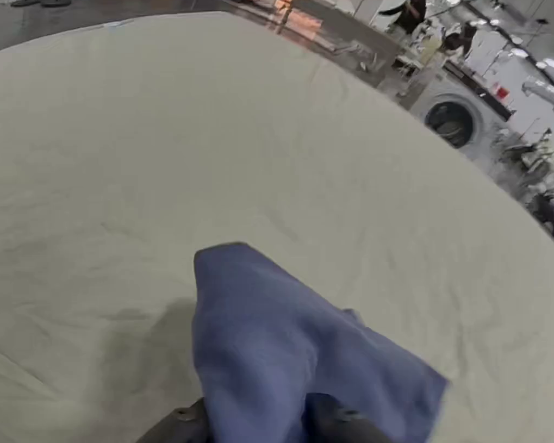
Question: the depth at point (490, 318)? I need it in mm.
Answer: Roughly 365 millimeters.

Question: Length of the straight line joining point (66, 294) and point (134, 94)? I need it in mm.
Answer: About 289 millimeters, straight-line.

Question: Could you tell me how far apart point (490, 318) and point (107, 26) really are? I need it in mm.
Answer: ~862 millimeters

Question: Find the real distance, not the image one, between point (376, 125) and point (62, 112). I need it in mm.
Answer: 610 millimeters or so.

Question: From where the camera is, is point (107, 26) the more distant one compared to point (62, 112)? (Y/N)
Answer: Y

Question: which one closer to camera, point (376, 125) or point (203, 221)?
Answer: Looks like point (203, 221).

